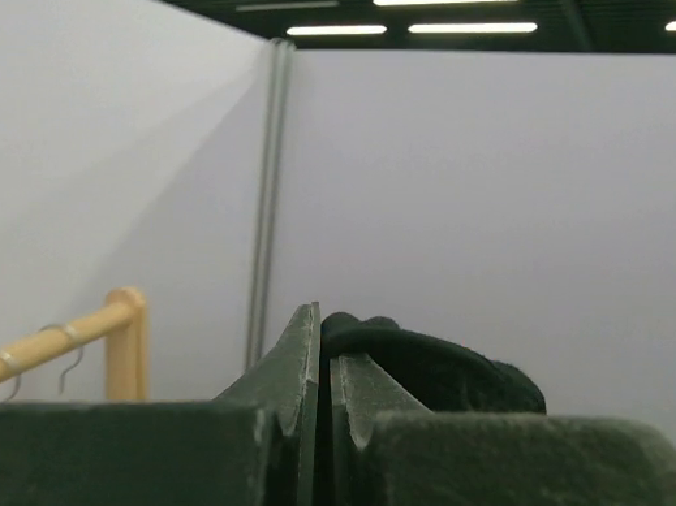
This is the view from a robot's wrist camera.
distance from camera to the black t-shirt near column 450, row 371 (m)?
0.128 m
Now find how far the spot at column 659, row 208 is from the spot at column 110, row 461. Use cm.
79.9 cm
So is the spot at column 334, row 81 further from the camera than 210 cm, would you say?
No
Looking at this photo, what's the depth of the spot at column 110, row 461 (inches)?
1.2 in
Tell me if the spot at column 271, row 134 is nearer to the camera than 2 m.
Yes
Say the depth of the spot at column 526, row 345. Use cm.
78.4 cm
